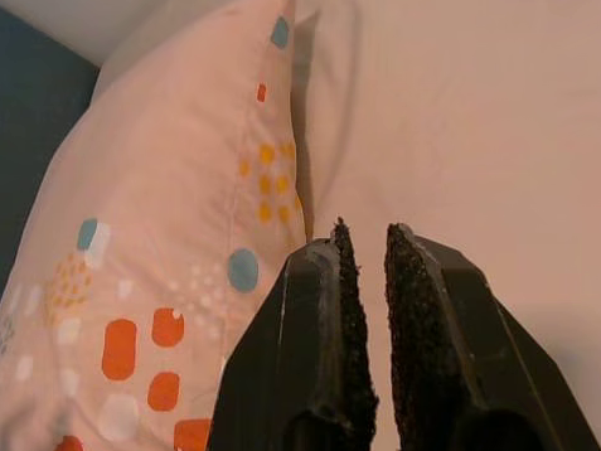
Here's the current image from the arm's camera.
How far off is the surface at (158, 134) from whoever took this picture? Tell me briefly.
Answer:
The camera is 0.42 m from the surface at (158, 134).
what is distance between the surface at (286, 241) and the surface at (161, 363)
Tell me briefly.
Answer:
Close to 0.13 m.
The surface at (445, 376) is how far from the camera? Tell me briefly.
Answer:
Maybe 0.07 m.
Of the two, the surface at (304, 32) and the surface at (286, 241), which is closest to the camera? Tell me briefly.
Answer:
The surface at (286, 241).
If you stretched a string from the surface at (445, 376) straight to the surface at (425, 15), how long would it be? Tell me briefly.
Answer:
Estimated: 0.46 m.
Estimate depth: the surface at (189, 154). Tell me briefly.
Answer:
It's about 0.40 m away.
